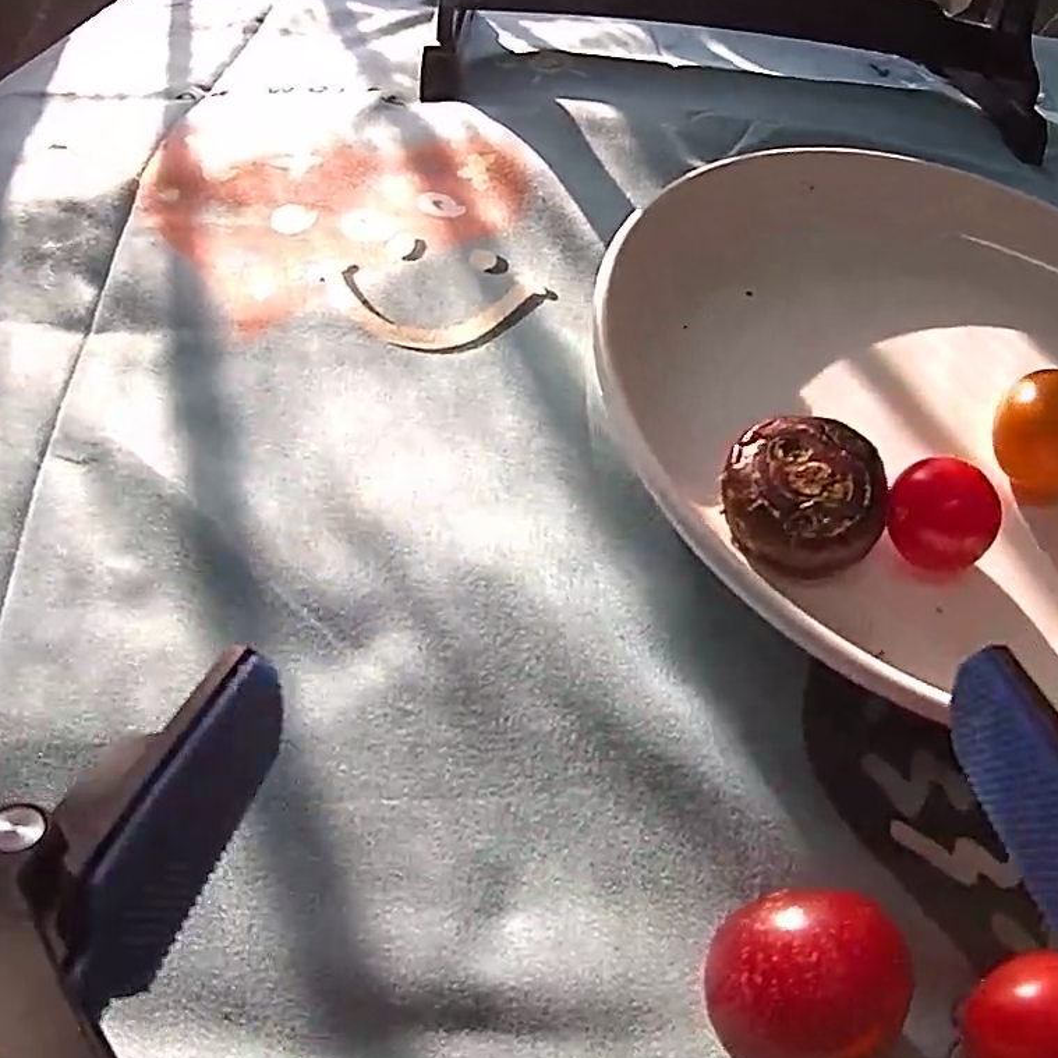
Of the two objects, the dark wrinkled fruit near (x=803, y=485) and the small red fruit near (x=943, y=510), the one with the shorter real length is the small red fruit.
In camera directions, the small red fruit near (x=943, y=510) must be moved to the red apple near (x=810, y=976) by 50 mm left, 69 mm down and 86 mm back.
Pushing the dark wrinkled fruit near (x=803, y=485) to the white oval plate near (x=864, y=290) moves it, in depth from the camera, farther
